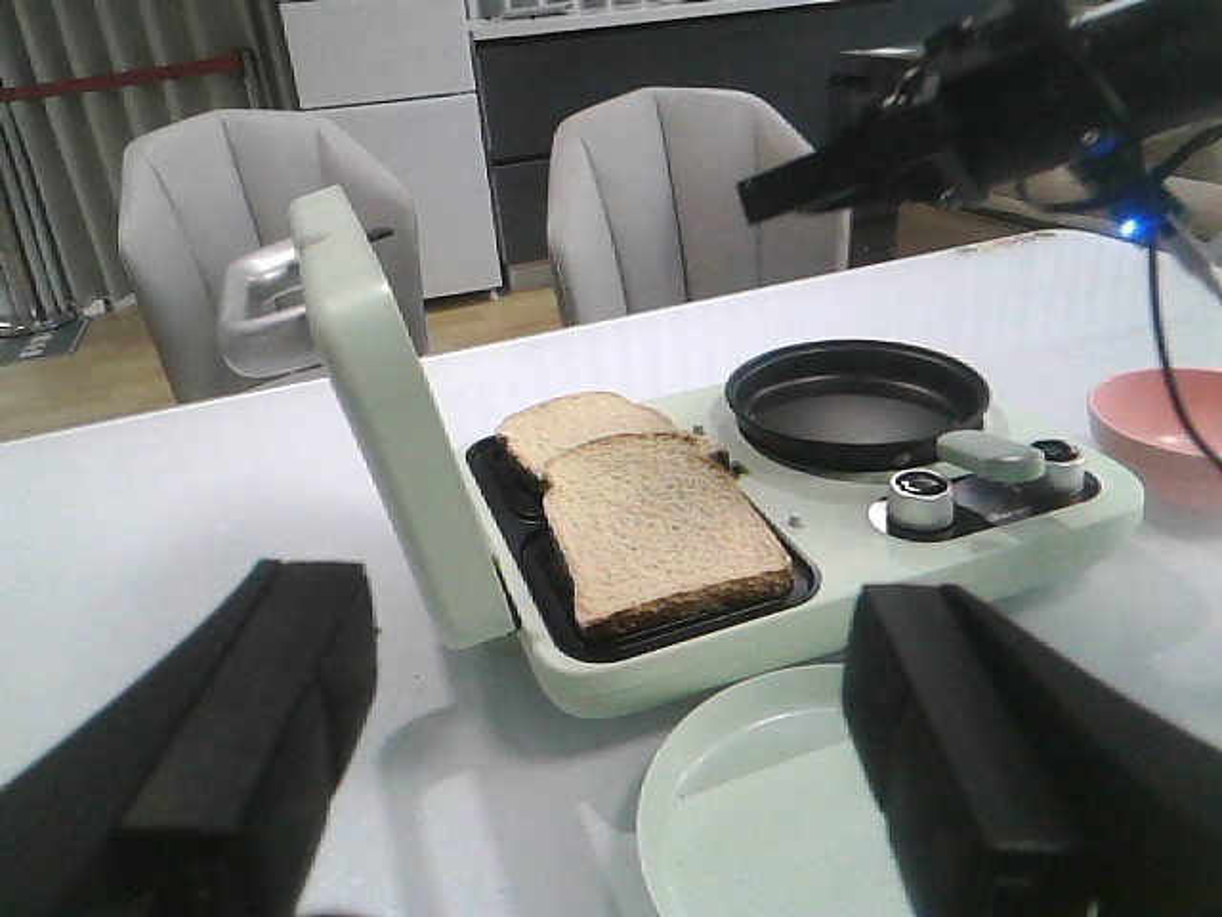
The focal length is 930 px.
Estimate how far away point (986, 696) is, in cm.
8.8
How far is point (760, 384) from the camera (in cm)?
65.6
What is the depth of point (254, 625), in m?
0.095
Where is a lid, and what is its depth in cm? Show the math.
Pixel: (379, 381)
Edge pixels: (356, 434), (434, 403)
Size in the image = √((434 − 356)² + (434 − 403)²) = 84 px
Real size ≈ 3.0 cm
Distance from the camera = focal length × real size ÷ size in the image = 930 × 3.0 ÷ 84 = 33.2 cm
